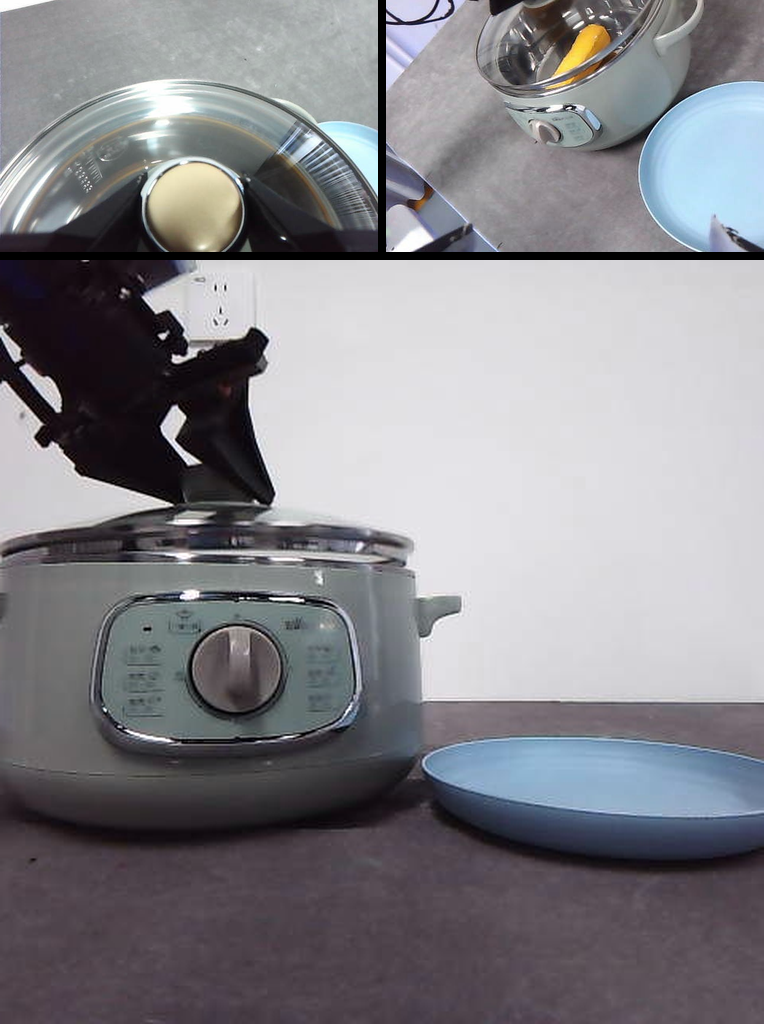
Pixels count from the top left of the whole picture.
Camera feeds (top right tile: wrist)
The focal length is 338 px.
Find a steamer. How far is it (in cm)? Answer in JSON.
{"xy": [626, 85], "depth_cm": 34.9}
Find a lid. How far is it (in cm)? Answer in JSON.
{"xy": [521, 47], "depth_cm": 46.8}
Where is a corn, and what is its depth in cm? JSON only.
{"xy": [582, 47], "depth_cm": 42.7}
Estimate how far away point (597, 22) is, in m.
0.48
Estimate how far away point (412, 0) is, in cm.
125.9
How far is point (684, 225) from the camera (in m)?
0.35
